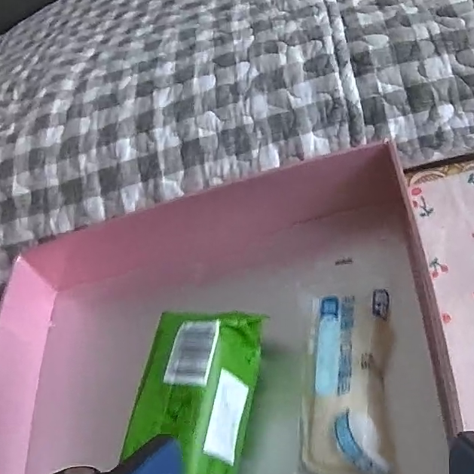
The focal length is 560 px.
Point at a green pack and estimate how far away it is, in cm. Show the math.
Pixel: (204, 359)
Endpoints: (132, 410), (245, 433)
Size in pixels = sqrt((245 - 132)^2 + (433 - 410)^2) = 115 px
Actual size ≈ 5.2 cm
Distance from the camera = focal length * actual size / size in pixels = 560 * 5.2 / 115 = 25.3 cm
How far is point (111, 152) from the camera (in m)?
0.35
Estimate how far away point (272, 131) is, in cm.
32.6
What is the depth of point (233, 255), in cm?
33.8
